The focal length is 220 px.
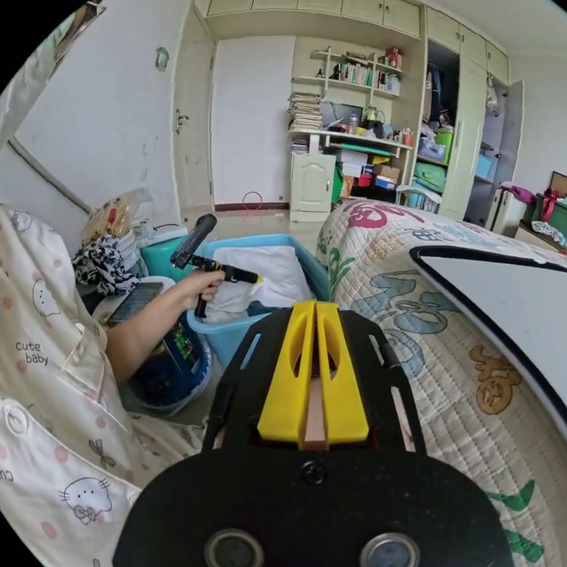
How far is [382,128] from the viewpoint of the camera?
2.196m

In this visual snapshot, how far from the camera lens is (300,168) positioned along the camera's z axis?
7.450ft

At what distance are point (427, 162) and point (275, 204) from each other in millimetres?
2180

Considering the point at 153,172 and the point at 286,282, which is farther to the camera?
the point at 153,172

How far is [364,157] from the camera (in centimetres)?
243.4

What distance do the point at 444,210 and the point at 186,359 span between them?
323.8cm

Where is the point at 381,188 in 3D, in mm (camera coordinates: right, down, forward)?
(1181, -1222, 2430)

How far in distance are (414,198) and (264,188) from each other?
204.5cm

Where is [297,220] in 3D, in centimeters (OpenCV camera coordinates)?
(15.3, -76.1, 260.0)

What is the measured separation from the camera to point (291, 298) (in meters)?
0.618

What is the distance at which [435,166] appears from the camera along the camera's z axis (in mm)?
2131

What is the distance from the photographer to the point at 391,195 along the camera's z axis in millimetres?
2273

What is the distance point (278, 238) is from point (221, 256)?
274 mm

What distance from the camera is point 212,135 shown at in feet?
8.615

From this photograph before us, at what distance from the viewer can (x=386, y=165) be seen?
240.4 cm

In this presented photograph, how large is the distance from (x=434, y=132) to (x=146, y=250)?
3.292m

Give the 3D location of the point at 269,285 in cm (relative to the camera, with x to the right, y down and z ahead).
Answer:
(-4.4, 0.7, 68.6)

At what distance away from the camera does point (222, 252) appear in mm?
934

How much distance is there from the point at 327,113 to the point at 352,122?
0.368 meters
